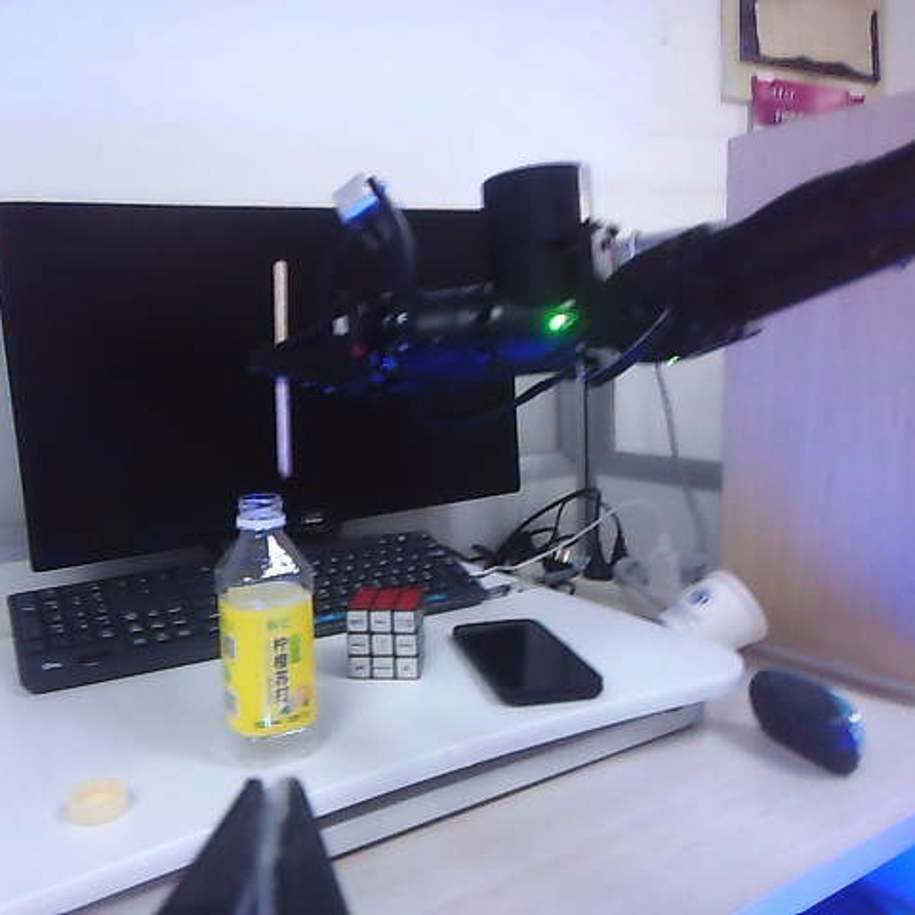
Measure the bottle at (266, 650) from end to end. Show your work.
Real size ≈ 18.1 cm
Edges: (260, 494), (271, 757)
Size in pixels = √((271 - 260)² + (757 - 494)²) = 263 px
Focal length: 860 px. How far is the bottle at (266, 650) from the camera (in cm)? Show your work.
Depth = focal length × real size / size in pixels = 860 × 18.1 / 263 = 59.2 cm
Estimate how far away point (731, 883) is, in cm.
51.8
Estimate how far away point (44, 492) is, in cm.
79.6
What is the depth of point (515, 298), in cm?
49.4
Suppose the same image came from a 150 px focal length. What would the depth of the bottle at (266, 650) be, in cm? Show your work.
Depth = focal length × real size / size in pixels = 150 × 18.1 / 263 = 10.3 cm
